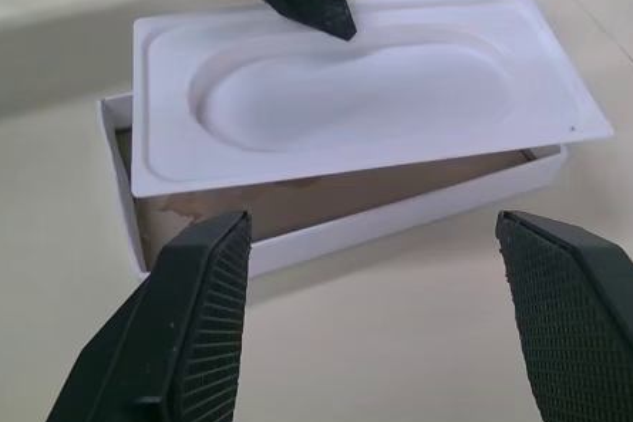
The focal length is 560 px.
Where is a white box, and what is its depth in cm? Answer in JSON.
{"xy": [312, 242], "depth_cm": 19.3}
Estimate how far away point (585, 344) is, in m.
0.070
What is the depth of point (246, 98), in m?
0.210
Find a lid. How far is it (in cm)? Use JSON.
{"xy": [249, 98], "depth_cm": 21.0}
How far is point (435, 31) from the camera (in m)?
0.233
